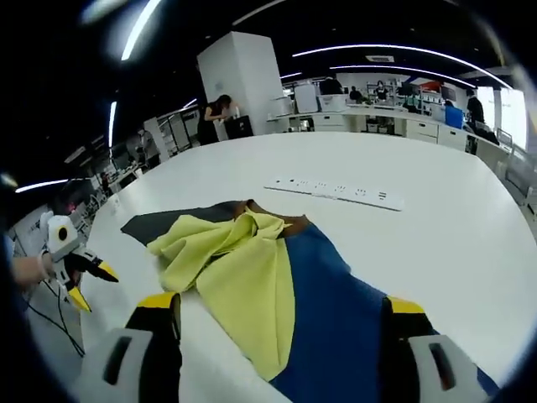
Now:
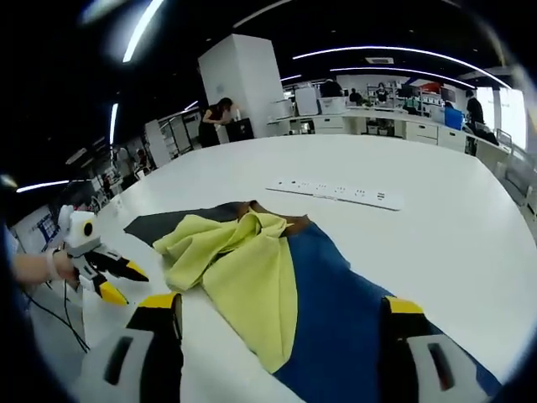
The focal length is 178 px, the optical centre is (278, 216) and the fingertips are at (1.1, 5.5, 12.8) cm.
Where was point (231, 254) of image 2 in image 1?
[226, 256]
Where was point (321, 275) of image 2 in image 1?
[320, 278]
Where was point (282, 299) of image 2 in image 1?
[278, 302]
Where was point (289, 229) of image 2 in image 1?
[286, 230]
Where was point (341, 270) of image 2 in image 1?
[340, 273]
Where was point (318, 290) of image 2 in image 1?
[316, 295]
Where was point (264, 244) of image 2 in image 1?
[261, 246]
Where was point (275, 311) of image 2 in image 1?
[271, 315]
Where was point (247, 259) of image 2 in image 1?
[242, 261]
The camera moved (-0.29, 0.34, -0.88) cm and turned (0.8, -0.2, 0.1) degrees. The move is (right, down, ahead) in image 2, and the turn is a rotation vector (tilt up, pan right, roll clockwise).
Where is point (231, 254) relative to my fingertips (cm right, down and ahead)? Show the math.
Same point in image 1: (226, 256)
Lens distortion: small
Corrected for the turn = (226, 256) rotated by (-0.8, 0.2, -0.1) degrees = (227, 259)
Parallax in y = 259 - 254 = 5 px, too small to triangulate
Depth ≈ 20.9 cm
Right of the camera ≈ -5.8 cm
Down from the camera ≈ 4.7 cm
Offset = (right, down, depth) - fingertips = (-5.8, 4.7, 20.9) - (1.1, 5.5, 12.8) = (-6.9, -0.8, 8.1) cm
Would the fingertips close on that exact spot? no
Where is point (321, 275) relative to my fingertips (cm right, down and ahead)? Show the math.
Same point in image 1: (320, 278)
Lens distortion: small
Corrected for the turn = (320, 278) rotated by (-0.8, 0.2, -0.1) degrees = (321, 281)
Parallax in y = 281 - 275 = 6 px, too small to triangulate
Depth ≈ 19.1 cm
Right of the camera ≈ 5.0 cm
Down from the camera ≈ 6.8 cm
Offset = (right, down, depth) - fingertips = (5.0, 6.8, 19.1) - (1.1, 5.5, 12.8) = (3.9, 1.3, 6.3) cm
Would the fingertips close on that exact spot? no
